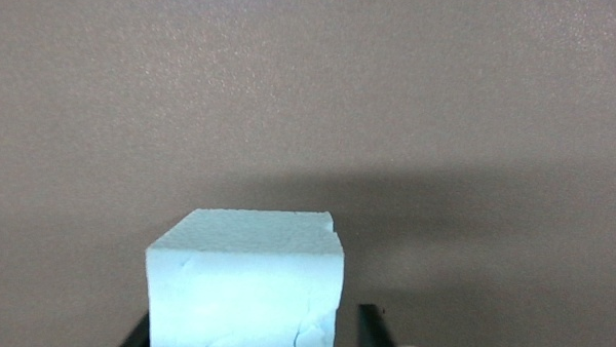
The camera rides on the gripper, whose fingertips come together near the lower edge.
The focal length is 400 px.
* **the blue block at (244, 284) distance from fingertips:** 7.1 cm
